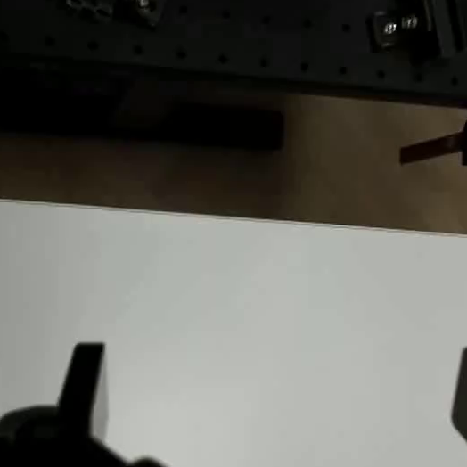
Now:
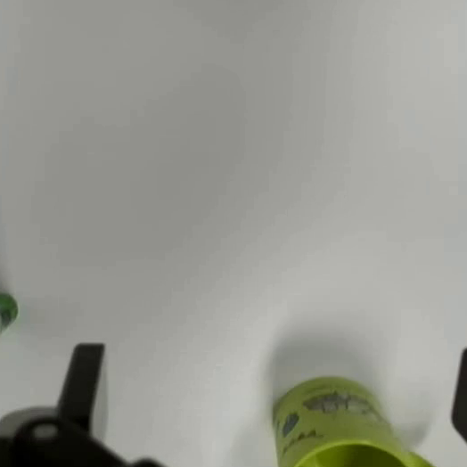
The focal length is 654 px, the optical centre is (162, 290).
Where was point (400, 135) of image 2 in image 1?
[128, 406]
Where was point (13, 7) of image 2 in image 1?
out of view
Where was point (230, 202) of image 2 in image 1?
out of view
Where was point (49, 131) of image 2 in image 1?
out of view
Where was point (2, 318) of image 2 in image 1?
out of view
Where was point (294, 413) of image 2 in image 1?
out of view
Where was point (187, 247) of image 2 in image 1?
out of view
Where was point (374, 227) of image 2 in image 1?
out of view
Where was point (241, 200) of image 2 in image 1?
out of view
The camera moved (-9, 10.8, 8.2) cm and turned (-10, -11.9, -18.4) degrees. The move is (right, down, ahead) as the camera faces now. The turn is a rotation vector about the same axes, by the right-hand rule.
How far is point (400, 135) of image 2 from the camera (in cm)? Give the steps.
Same point in image 1: (128, 406)
Lens distortion: small
With the camera's turn undone = (128, 406) rotated by (10, 11.9, 18.4) degrees = (246, 298)
Parallax in y = 298 − 135 = 163 px
Pixels from centre = 298 − 290 = 8 px
Depth = (focal length × move down − pixels from centre × move ahead) ÷ parallax = (654 × 10.8 − 8 × 8.2) ÷ 163 = (7063.2 − 65.6) ÷ 163 = 6997.6 ÷ 163 = 42.9 cm
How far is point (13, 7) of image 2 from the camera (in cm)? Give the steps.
Same point in image 1: out of view, so can't triangulate
Estimated depth ≈ 42.3 cm
